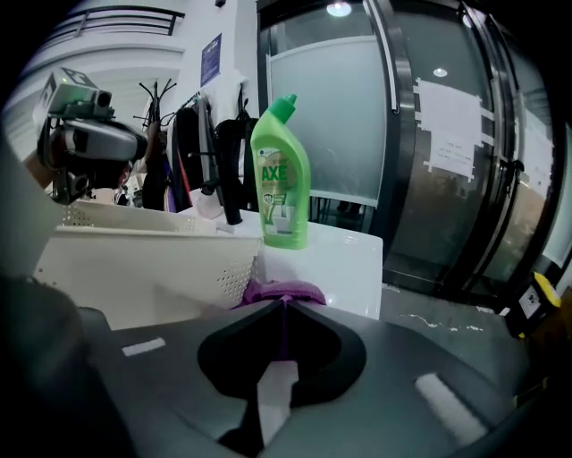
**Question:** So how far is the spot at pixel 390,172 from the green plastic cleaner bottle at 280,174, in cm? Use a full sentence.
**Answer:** The distance from the spot at pixel 390,172 to the green plastic cleaner bottle at 280,174 is 84.1cm.

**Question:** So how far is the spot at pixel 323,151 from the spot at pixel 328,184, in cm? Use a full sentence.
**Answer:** The distance from the spot at pixel 323,151 to the spot at pixel 328,184 is 25.2cm.

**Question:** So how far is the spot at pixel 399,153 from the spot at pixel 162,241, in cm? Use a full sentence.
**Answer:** The distance from the spot at pixel 399,153 to the spot at pixel 162,241 is 102.0cm.

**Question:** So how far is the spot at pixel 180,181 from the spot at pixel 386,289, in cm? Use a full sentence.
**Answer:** The distance from the spot at pixel 180,181 to the spot at pixel 386,289 is 181.0cm.

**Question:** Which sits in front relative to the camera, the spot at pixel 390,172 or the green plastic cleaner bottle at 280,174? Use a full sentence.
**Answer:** Of the spot at pixel 390,172 and the green plastic cleaner bottle at 280,174, the camera is closer to the green plastic cleaner bottle at 280,174.

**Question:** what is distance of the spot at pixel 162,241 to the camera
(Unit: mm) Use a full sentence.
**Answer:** In camera coordinates, the spot at pixel 162,241 has a depth of 100mm.

